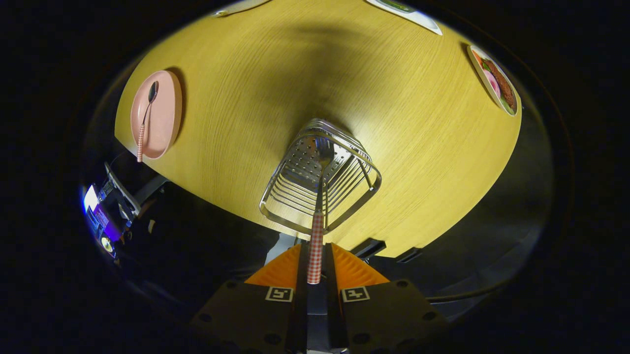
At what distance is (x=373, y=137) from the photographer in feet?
0.61

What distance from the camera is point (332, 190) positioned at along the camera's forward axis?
0.769ft

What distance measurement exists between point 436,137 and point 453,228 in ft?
1.05

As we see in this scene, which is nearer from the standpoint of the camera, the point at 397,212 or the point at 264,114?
the point at 264,114

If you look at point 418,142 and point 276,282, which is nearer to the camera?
point 276,282

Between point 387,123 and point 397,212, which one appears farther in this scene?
point 397,212

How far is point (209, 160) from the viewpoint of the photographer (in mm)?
231

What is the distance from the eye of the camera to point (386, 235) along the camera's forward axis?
30.7cm

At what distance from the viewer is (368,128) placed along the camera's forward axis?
18.0 cm

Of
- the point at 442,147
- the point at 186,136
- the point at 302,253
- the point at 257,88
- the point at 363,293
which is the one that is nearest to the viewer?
the point at 363,293

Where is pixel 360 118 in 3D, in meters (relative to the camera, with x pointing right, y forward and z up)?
(0.050, 0.174, 0.089)

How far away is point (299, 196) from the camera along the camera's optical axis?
0.827 feet

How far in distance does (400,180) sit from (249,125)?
0.23 m

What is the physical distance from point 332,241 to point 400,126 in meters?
0.28

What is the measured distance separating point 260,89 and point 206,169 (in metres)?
0.19

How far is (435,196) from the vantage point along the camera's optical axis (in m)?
0.24

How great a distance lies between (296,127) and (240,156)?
0.10 m

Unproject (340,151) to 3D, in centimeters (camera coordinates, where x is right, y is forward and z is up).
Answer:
(2.6, 19.5, 4.6)

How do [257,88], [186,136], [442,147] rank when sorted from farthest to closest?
[186,136] → [442,147] → [257,88]

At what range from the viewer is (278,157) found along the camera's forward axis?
216 mm

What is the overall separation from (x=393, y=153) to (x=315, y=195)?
0.14m

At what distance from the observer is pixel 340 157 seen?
0.20 m

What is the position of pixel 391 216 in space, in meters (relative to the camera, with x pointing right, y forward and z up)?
(0.133, 0.270, -0.070)
